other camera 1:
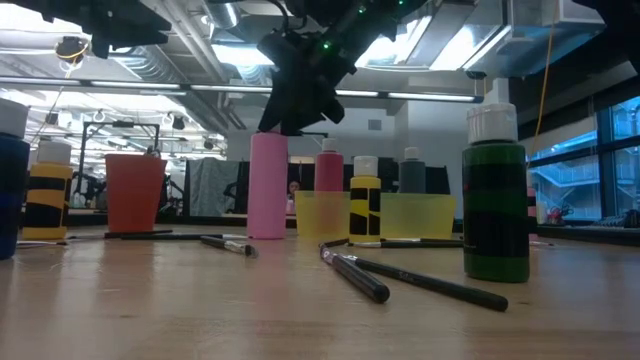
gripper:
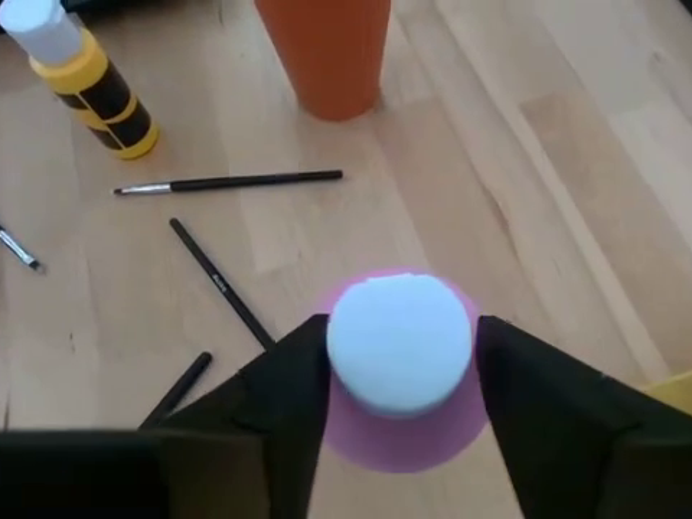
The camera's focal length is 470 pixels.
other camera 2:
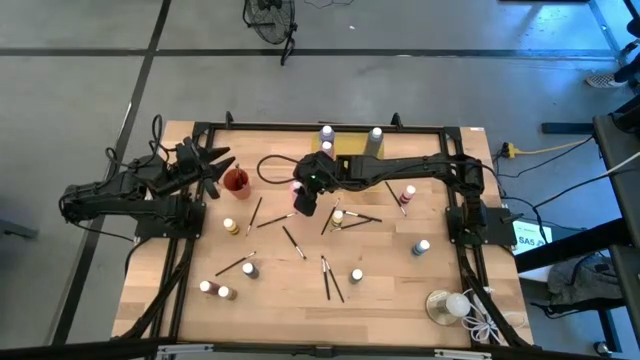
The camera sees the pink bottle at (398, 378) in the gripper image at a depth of 9 centimetres.
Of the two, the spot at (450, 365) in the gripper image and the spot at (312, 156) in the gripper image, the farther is the spot at (312, 156) in the gripper image.
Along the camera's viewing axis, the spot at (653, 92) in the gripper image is 29 centimetres out.
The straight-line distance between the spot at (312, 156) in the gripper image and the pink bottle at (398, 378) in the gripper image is 23 centimetres.
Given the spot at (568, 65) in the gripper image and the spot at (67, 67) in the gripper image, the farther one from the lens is the spot at (568, 65) in the gripper image.
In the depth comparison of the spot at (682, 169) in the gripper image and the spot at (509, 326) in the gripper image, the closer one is the spot at (509, 326) in the gripper image.
